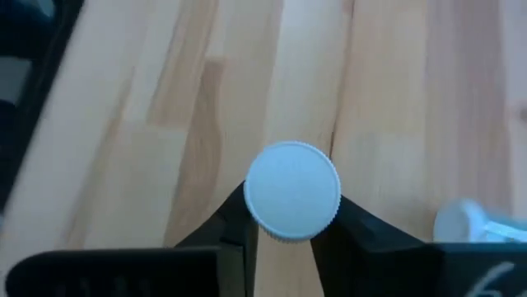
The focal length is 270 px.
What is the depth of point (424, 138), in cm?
14.4
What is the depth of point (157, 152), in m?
0.153
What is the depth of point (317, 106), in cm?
15.3
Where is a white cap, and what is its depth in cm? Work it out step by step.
Position in the image: (291, 186)
Edges: (259, 224), (326, 157)
Apparent size = √((326 − 259)² + (224 − 157)²) = 95 px
Actual size ≈ 2.4 cm
Distance = focal length × actual size / apparent size = 270 × 2.4 / 95 = 6.8 cm
